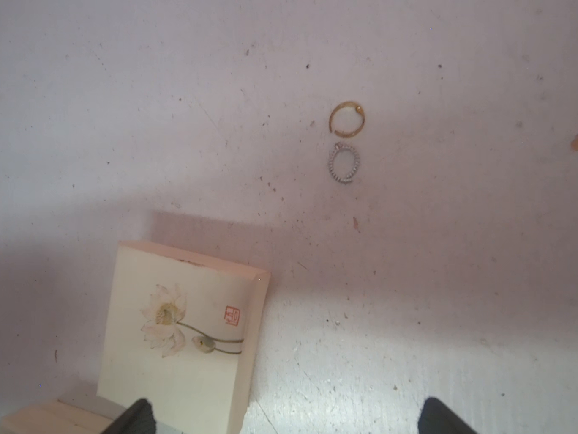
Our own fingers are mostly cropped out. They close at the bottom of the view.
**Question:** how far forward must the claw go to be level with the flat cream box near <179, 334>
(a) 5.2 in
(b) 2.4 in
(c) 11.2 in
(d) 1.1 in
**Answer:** b

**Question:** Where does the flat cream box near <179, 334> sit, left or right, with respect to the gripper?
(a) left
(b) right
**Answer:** a

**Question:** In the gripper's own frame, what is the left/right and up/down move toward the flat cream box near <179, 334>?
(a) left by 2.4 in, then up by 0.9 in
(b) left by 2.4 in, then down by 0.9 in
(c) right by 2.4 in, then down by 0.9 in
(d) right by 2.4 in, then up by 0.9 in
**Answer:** b

